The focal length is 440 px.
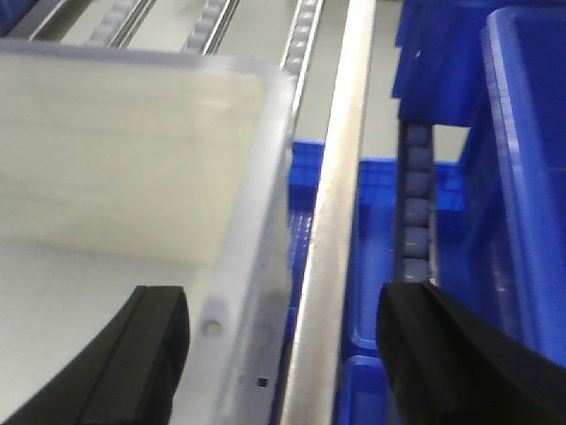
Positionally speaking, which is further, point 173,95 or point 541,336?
point 173,95

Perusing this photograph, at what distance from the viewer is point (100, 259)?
16.34 inches

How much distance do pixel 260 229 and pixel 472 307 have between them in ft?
0.930

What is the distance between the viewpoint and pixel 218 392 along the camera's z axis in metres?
0.147

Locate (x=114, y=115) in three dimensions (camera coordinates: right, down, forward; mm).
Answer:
(-103, -51, 270)

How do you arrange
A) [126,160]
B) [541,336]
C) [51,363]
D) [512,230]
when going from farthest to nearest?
[51,363], [126,160], [512,230], [541,336]

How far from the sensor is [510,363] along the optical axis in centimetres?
7.7

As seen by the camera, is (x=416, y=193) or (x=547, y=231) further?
(x=416, y=193)

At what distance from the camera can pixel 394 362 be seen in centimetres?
10.2

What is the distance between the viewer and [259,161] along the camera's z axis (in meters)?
0.207

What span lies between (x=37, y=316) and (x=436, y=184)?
418 millimetres

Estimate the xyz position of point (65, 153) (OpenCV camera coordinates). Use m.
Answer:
(-0.152, -0.031, 0.308)

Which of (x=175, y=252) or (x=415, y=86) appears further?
(x=415, y=86)

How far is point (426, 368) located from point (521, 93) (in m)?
0.286

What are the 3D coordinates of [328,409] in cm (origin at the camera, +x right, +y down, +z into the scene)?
(3.3, 15.5, 32.5)

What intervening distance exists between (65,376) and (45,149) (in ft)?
0.887

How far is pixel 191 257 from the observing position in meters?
0.392

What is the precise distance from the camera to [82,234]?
399mm

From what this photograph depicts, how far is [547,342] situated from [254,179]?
0.495ft

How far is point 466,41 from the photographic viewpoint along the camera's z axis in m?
0.439

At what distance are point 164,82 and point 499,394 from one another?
8.70 inches

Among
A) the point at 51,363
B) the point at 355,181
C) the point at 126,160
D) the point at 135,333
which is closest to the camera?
the point at 135,333

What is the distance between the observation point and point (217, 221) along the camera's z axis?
1.142 ft
